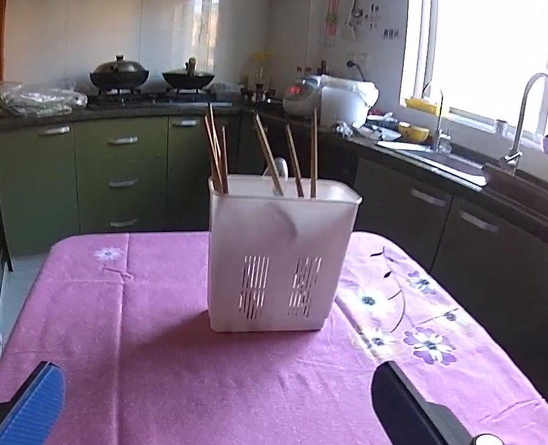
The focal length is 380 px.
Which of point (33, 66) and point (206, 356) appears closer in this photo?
point (206, 356)

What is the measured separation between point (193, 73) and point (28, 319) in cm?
179.7

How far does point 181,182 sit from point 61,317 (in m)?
1.64

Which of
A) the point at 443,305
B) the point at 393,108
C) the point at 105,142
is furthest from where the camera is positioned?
the point at 393,108

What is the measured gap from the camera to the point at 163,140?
5.963 feet

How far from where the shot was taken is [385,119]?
5.156ft

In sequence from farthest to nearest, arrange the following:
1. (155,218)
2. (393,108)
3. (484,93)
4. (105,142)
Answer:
(155,218) > (393,108) > (105,142) > (484,93)

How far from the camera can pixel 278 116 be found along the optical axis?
1.74 m

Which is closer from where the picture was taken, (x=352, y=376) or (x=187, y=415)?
(x=187, y=415)

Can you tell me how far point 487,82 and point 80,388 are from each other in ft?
6.03

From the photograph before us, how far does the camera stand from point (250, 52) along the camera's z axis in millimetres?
2462

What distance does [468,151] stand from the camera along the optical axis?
1.47 meters

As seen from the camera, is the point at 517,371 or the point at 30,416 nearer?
the point at 30,416

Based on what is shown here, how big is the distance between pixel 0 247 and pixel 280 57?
80.79 inches

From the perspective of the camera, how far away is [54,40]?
1728mm

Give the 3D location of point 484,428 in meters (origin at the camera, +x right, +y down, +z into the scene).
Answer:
(0.224, 0.197, 0.296)

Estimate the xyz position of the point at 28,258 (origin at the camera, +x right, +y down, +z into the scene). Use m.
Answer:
(-1.273, 0.165, 1.654)

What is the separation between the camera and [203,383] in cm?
32.1

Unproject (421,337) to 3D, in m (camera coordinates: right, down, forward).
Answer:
(0.189, 0.137, 0.431)

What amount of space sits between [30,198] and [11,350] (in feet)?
5.11

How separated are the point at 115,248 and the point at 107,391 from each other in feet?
0.95

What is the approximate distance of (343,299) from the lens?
19.26 inches

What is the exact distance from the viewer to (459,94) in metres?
1.59
